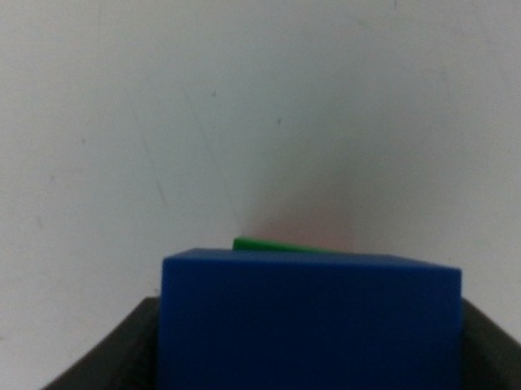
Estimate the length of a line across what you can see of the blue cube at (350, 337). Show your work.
Physical span: about 5.3 cm
Edges: (158, 337), (459, 337)
Apparent span = 459 - 158 = 301 px
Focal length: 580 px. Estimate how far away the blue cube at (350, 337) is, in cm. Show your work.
Distance from the camera = focal length * physical span / apparent span = 580 * 5.3 / 301 = 10.2 cm
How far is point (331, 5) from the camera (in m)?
0.263
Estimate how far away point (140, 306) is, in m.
0.114
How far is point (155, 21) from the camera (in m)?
0.258
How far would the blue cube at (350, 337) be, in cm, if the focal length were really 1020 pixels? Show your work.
Distance from the camera = focal length * physical span / apparent span = 1020 * 5.3 / 301 = 18.0 cm
